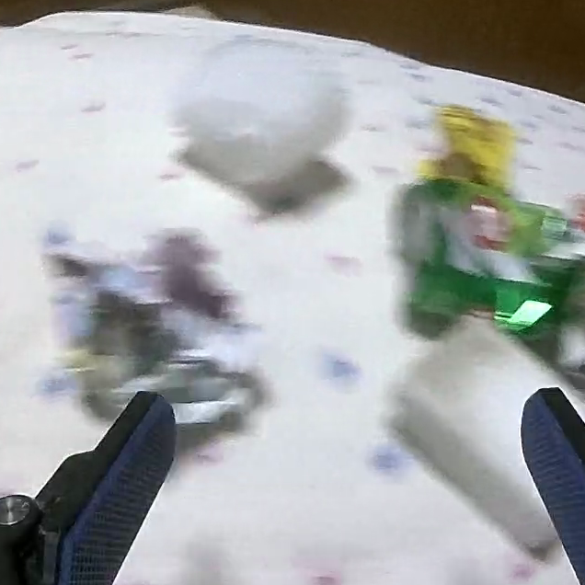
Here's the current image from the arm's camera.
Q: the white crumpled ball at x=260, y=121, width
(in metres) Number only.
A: 0.079
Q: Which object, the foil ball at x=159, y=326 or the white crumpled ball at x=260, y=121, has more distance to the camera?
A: white crumpled ball
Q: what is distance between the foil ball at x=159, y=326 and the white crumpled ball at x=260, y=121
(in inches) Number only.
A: 4.5
